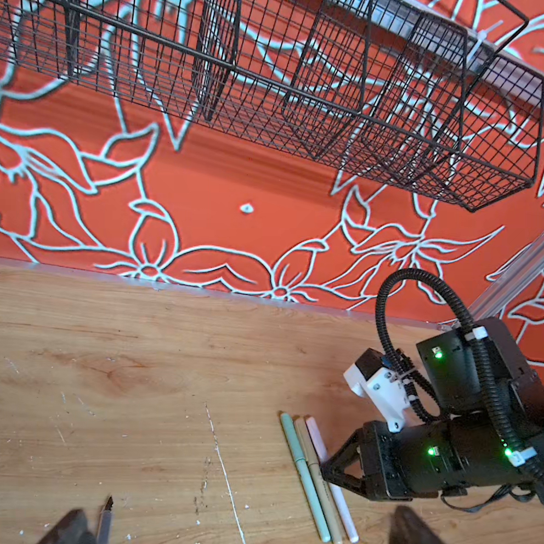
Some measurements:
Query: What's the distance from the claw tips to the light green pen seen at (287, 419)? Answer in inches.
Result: 15.1 in.
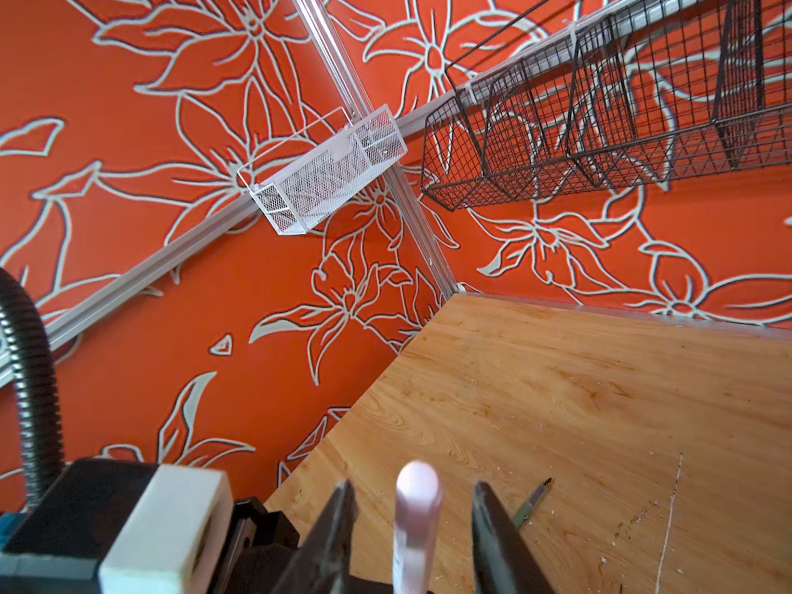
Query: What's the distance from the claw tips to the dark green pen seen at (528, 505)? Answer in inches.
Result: 15.7 in.
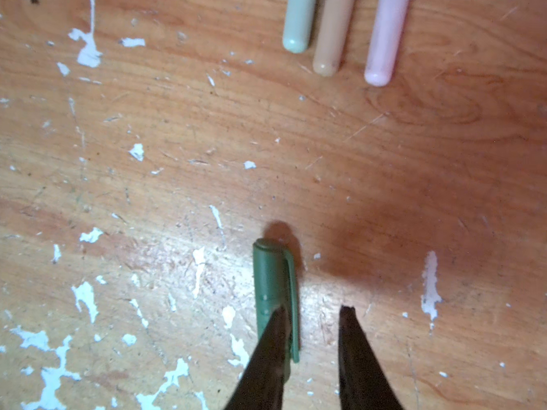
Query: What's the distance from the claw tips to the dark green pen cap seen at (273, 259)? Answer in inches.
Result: 1.1 in.
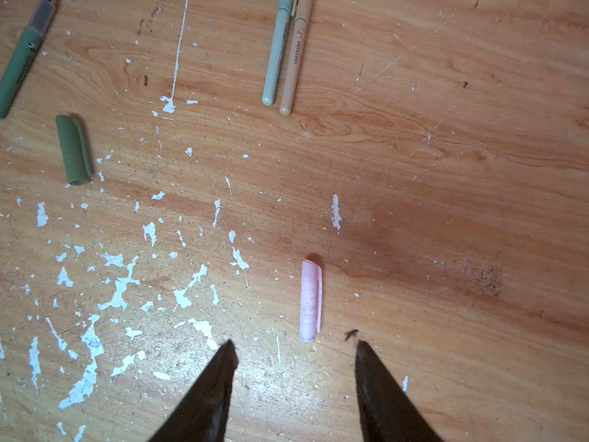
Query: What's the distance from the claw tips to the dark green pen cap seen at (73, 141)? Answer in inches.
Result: 9.7 in.
